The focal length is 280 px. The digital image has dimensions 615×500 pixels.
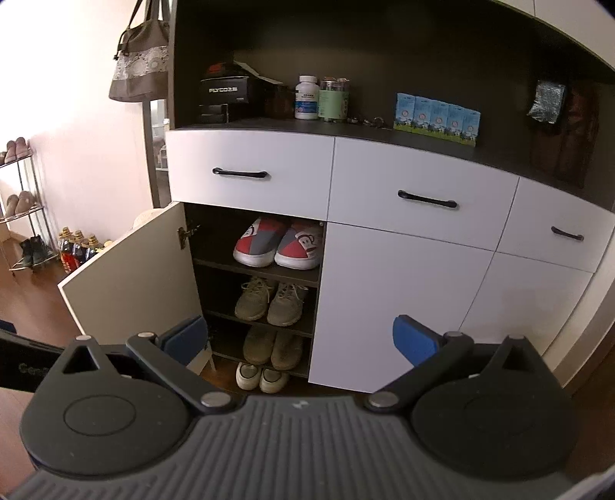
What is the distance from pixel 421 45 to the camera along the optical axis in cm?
73.0

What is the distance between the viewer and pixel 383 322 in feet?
2.748

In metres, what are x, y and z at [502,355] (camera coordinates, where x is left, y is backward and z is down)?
(-0.061, -0.068, 0.032)

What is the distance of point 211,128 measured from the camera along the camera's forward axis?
0.671m

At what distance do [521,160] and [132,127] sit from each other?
166.4 cm

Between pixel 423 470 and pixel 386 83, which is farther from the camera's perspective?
pixel 386 83

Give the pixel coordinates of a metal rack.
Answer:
(23, 215)

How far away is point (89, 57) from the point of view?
91.9cm

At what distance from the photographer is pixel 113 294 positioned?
574 millimetres

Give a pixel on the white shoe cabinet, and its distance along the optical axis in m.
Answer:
(384, 300), 0.798 m

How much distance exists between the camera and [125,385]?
5.6 cm

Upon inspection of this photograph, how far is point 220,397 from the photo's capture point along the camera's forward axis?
59 mm

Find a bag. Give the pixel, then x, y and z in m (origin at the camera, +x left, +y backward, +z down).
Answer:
[140,61], at (0.611, -0.795, -0.717)

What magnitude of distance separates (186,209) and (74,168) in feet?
3.767

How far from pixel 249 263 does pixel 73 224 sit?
4.887 ft

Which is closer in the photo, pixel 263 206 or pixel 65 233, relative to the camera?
pixel 263 206

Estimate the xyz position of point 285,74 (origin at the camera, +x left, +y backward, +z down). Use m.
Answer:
(0.053, -0.878, -0.619)

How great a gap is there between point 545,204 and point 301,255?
29.05 inches

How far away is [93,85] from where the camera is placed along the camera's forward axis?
99.9 cm
